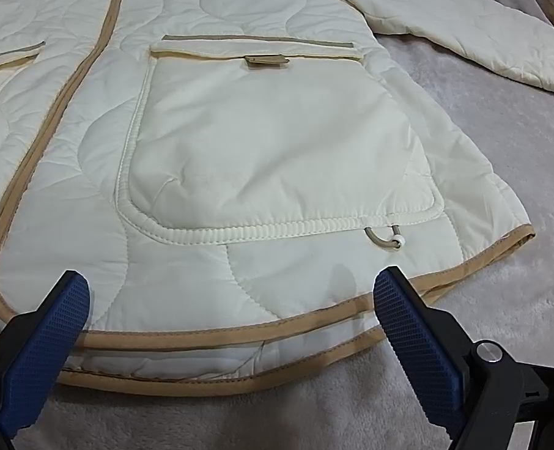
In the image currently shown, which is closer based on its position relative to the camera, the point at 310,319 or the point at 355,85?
the point at 310,319

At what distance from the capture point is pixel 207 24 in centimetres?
28.4

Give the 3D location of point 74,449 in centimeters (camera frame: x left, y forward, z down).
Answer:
(6.3, 9.7, 7.7)

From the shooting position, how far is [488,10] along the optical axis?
16.21 inches

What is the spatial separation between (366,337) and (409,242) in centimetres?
4.6

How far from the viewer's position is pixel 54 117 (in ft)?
0.604

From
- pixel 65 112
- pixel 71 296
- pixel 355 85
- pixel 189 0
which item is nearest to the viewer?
pixel 71 296

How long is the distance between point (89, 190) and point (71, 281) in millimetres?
59

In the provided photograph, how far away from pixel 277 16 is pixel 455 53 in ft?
0.657

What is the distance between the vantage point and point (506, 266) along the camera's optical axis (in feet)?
0.552

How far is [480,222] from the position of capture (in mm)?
163

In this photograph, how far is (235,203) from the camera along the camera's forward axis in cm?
14.5

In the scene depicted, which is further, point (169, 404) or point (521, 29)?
point (521, 29)

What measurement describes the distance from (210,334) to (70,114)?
0.153 meters

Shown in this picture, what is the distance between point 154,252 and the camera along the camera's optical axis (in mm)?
131

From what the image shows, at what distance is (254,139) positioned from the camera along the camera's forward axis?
0.170 m

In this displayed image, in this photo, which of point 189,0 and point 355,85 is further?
point 189,0

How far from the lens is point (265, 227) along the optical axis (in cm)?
14.3

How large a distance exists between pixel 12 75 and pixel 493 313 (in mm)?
329

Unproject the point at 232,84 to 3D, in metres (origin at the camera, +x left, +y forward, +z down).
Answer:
(0.025, 0.207, -0.081)

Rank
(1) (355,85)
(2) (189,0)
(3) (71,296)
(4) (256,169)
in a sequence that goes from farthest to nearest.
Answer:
(2) (189,0)
(1) (355,85)
(4) (256,169)
(3) (71,296)

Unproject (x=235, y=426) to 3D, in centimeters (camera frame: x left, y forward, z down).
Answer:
(1.2, 11.3, 6.7)

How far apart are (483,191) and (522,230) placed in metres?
0.029
